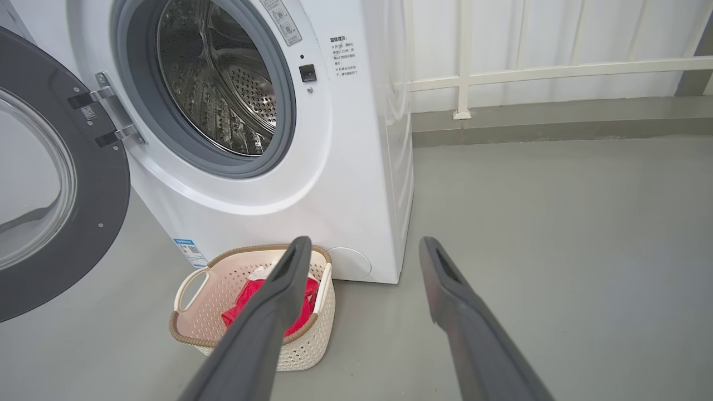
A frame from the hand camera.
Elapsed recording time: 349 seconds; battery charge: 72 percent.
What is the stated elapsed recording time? The stated elapsed recording time is 349 seconds.
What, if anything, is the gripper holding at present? The gripper does not appear to be holding anything, as its fingers are open with only empty space between them.
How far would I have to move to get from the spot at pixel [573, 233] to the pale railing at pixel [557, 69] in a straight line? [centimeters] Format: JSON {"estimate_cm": 82.3}
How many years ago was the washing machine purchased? The age of the washing machine cannot be determined from the photo.
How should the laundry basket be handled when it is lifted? It should be grasped firmly by its handles or rim and kept level so that the contents do not fall out.
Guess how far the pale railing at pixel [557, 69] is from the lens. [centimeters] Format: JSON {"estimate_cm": 110.9}
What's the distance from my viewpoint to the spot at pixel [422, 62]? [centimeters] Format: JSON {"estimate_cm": 124.1}
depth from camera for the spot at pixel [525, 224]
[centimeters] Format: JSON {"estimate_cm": 78.0}
